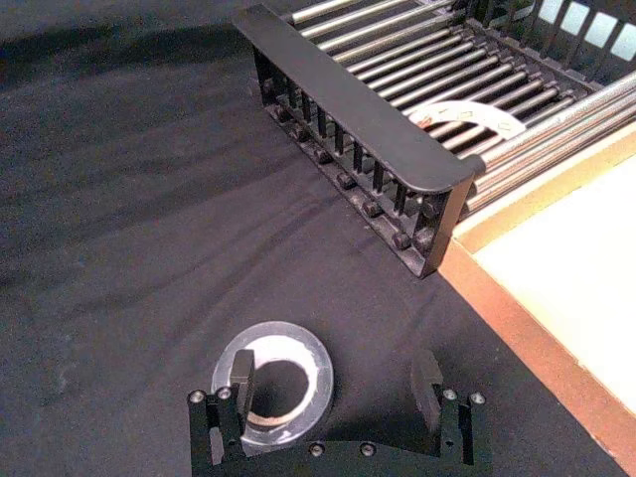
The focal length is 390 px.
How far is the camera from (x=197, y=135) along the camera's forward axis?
1.110ft

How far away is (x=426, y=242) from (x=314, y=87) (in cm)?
10.7

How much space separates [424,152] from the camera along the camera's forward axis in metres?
0.182

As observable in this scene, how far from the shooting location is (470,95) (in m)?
0.326

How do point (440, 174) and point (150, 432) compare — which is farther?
point (150, 432)

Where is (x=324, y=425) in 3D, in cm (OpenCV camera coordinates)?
(0.2, 9.2, 19.7)

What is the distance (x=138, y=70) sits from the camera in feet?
1.341

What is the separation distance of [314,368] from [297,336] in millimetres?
18

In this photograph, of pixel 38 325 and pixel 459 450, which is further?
pixel 38 325

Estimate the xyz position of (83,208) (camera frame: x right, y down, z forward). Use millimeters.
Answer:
(-181, -28, 297)

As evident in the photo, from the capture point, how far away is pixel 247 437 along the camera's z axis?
173 mm

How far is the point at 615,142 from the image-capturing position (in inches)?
9.69

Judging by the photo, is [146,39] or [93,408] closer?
[93,408]

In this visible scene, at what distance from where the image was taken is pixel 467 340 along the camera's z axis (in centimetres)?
21.7

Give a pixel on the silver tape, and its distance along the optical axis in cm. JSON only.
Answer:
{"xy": [298, 350], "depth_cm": 19.9}

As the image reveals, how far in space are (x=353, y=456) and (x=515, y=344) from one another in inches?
5.22

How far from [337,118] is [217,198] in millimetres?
129

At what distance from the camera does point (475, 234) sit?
0.226 meters
